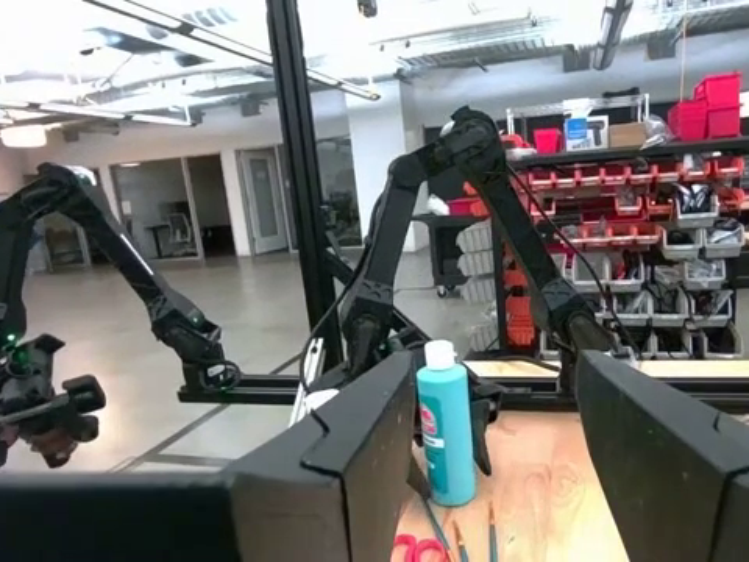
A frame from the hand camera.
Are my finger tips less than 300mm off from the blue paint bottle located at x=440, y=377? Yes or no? No.
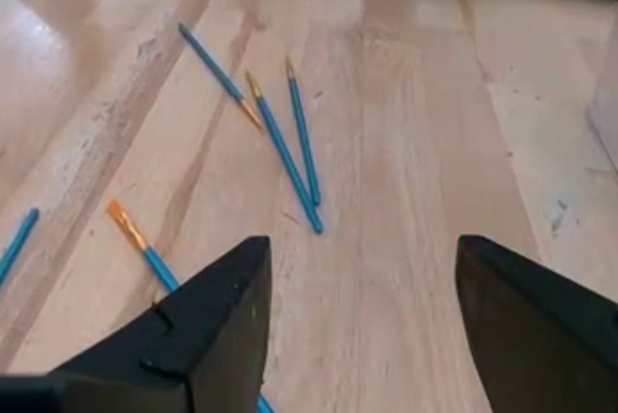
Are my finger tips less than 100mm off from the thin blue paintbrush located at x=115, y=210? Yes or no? No.
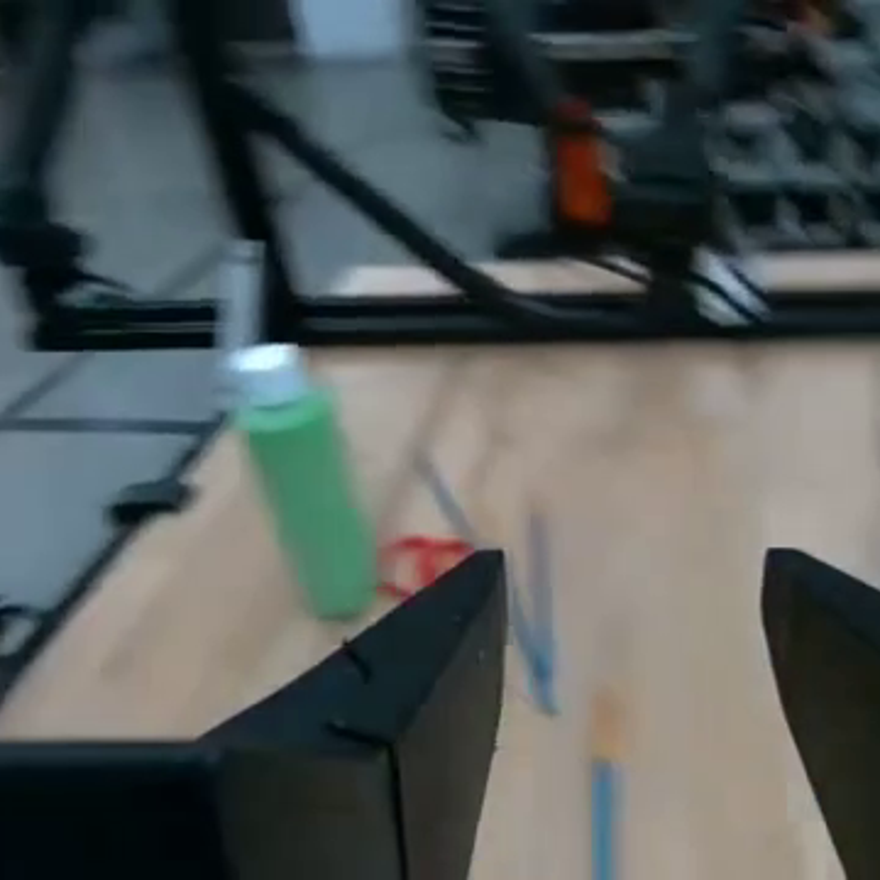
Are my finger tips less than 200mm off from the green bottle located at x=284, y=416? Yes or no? No.
